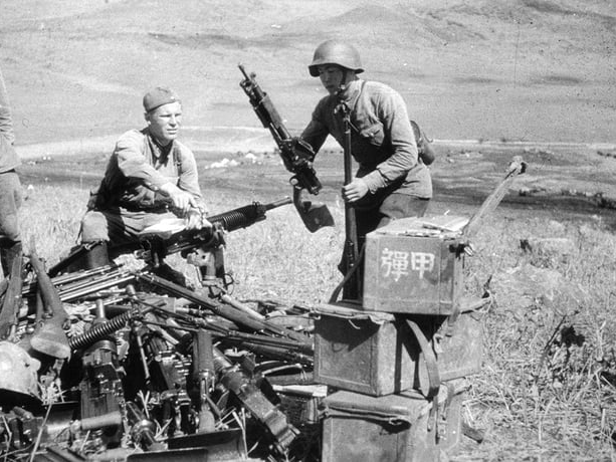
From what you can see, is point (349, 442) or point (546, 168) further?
point (546, 168)

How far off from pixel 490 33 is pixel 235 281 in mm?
17500

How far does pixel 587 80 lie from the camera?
69.6 feet

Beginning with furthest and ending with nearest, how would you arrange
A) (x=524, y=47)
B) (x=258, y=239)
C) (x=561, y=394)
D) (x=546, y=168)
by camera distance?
1. (x=524, y=47)
2. (x=546, y=168)
3. (x=258, y=239)
4. (x=561, y=394)

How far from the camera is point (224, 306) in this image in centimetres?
592

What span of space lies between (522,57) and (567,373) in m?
18.2

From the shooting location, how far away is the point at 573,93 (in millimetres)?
20681

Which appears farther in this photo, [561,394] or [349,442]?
[561,394]

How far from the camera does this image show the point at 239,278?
8.39 m

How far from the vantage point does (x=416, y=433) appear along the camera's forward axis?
4.49 metres

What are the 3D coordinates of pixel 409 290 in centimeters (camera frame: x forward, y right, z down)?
(453, 49, 29)

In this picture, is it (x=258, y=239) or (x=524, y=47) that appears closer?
(x=258, y=239)

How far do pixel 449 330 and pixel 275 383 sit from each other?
3.67 ft

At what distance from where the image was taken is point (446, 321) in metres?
4.69

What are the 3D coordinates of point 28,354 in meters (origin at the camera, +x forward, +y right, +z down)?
(5.19, -1.54, 0.68)

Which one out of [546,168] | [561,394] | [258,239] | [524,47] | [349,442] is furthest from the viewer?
[524,47]

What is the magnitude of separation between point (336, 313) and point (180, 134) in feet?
54.2

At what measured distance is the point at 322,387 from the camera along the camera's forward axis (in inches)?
208

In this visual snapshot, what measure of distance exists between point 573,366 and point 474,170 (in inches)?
421

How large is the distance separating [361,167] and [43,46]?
1888 centimetres

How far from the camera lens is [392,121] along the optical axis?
20.6ft

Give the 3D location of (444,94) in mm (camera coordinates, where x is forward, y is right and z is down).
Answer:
(21366, 3093, -3082)

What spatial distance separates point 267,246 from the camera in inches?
375
